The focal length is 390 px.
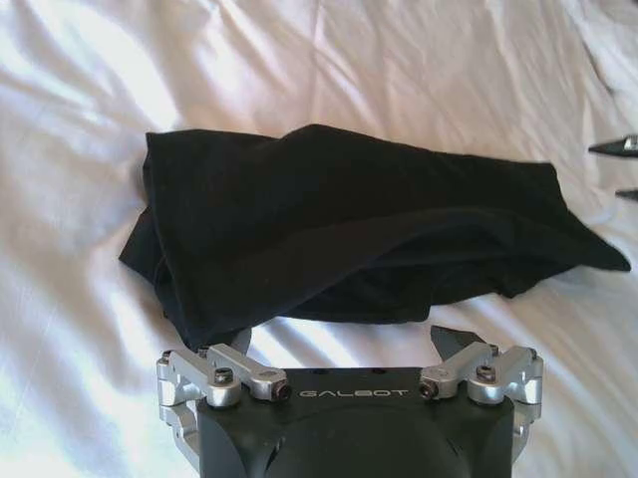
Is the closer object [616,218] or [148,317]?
[148,317]

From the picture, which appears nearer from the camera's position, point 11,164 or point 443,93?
point 11,164

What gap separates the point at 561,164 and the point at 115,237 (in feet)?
2.167

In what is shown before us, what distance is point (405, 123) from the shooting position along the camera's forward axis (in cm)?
46.2

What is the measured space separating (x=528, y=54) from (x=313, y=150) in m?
0.704

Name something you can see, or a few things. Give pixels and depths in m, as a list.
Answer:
- clothes (350,229): 0.298 m

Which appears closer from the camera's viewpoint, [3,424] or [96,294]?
[3,424]

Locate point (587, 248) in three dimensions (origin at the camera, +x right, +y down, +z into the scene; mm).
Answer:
(312, 4, 458)

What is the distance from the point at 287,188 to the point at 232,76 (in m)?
0.148

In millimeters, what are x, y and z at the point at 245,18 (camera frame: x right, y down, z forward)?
(-83, -247, 425)

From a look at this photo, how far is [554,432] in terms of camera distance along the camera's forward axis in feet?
1.146

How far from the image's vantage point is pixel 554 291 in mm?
451

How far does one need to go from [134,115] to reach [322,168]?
0.158 m

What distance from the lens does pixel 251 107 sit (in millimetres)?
362

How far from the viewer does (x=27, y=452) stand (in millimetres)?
189

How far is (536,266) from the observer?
17.33 inches

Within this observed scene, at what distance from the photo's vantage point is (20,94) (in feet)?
0.917

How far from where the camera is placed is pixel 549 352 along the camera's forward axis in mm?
386
